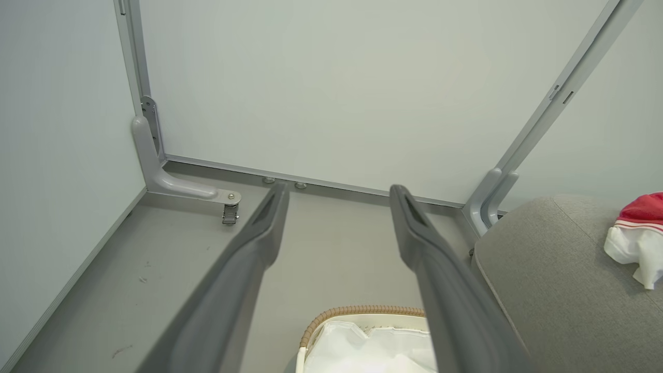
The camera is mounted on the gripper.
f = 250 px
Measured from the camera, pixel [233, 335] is 63 millimeters away.
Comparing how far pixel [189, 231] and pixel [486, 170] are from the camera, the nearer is pixel [189, 231].
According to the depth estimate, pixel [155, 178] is 604 millimeters from the camera.
